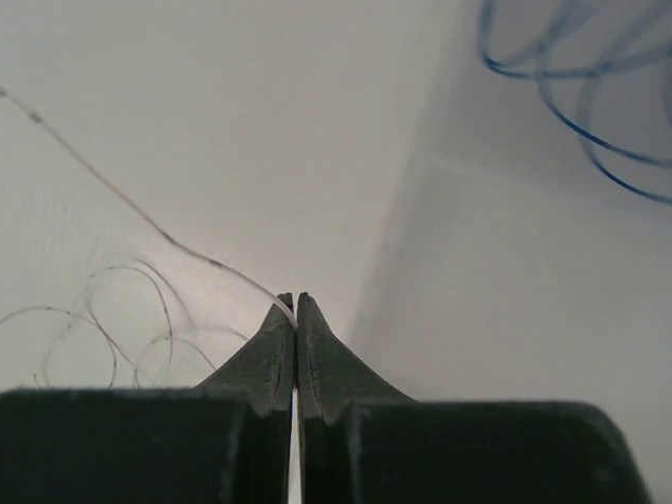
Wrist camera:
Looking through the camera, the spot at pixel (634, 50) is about 7 in away.
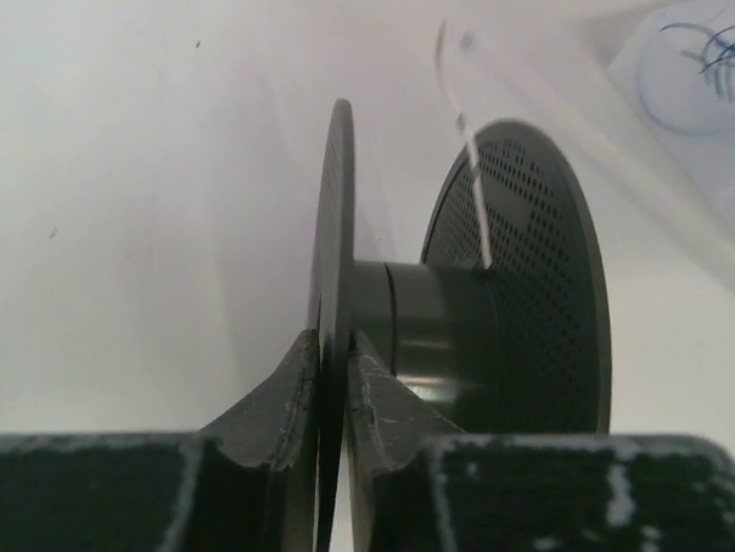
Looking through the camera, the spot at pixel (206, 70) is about 15 in away.
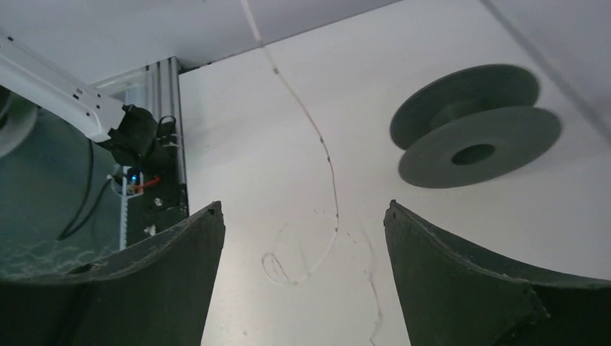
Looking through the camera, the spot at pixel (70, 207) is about 24 in away.
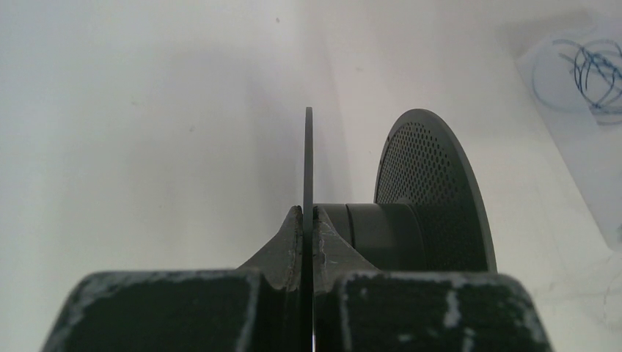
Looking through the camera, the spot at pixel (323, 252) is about 4 in away.
